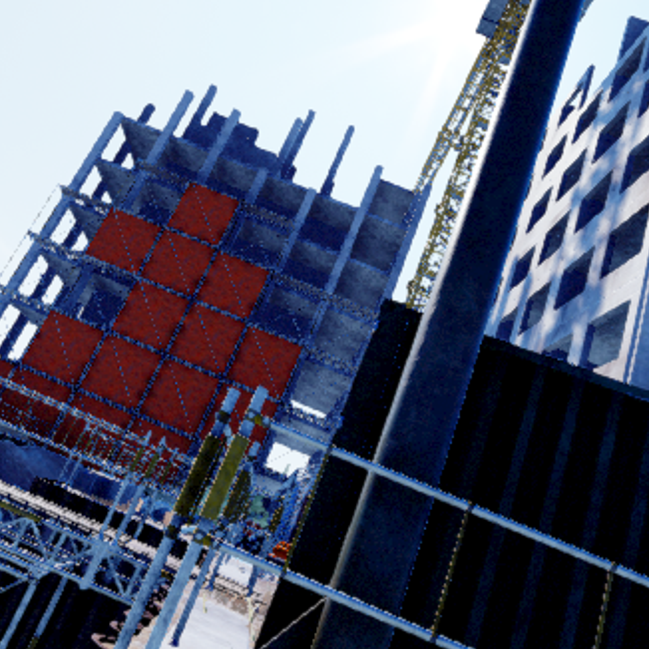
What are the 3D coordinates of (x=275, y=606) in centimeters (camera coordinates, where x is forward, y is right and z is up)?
(394, -30, -166)

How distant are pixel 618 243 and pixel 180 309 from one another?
2641cm

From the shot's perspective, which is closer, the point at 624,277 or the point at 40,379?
the point at 624,277

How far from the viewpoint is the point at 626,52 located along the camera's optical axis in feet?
105

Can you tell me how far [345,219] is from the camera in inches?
1937

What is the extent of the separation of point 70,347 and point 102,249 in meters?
6.81

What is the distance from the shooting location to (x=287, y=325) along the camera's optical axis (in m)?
48.3

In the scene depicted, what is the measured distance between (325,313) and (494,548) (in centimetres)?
4208

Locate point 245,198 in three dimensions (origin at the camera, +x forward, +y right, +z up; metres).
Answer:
(46.33, -5.88, 9.50)

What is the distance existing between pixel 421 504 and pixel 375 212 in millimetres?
61127

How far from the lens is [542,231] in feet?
114

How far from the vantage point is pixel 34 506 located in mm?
8385

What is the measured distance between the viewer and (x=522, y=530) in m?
2.69

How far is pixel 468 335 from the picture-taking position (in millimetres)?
3333

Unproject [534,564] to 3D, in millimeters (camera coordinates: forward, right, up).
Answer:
(3986, 1255, -1421)

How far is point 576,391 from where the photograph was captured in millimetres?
4318

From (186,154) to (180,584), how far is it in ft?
163

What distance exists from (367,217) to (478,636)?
44.9 m

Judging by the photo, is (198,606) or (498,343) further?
(198,606)

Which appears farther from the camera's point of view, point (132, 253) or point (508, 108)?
point (132, 253)

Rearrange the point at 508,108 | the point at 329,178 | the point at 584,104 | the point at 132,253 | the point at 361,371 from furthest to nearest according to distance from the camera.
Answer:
the point at 329,178 > the point at 132,253 > the point at 584,104 > the point at 361,371 > the point at 508,108

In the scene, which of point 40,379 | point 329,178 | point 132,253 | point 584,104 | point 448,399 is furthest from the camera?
point 329,178

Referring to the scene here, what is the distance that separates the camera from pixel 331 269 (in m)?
48.8
